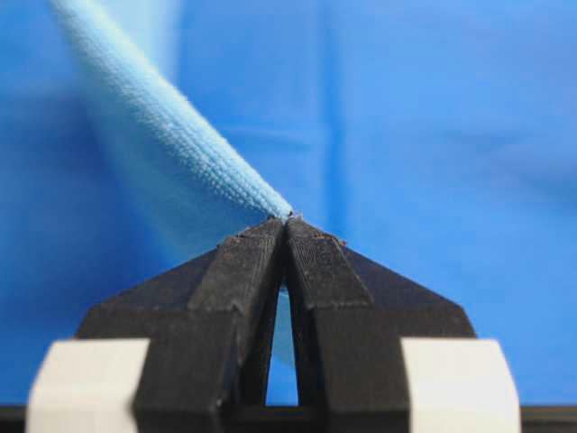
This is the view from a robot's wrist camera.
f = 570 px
Find the distance between pixel (533, 14) and the camera. Measure in centimeters. Leave out the unit. -> 48.5
How far back from the lens is pixel (347, 170) (centimeters)? Leave out the unit. -> 39.9
Next, the distance between pixel (33, 230) and pixel (323, 92). Measure in centimeters. Leave out the unit. -> 22.4
What's the distance to pixel (50, 287) from the camera position (centimeters)? Leave out the unit. -> 34.6
Depth of pixel (33, 230) from the viewer (centimeters)? Leave out the unit. -> 36.2
what depth is pixel (323, 92) at
Measure in centimeters. Leave out the unit. -> 42.8
What's the 3D distance pixel (573, 231) to pixel (50, 287) (centimeters)? Leave out the unit. -> 34.4
